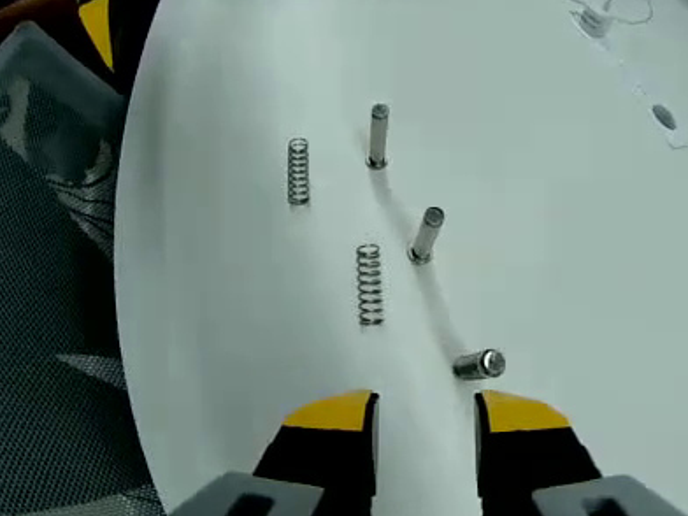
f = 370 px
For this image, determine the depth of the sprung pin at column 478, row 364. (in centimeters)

18.1 centimeters.

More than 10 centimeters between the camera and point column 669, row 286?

Yes.

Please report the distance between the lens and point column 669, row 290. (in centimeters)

22.6 centimeters.

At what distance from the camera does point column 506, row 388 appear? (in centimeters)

21.4 centimeters.

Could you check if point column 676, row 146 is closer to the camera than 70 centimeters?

Yes.

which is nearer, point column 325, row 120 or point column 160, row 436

Point column 160, row 436.

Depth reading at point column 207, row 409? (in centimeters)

21.9 centimeters.

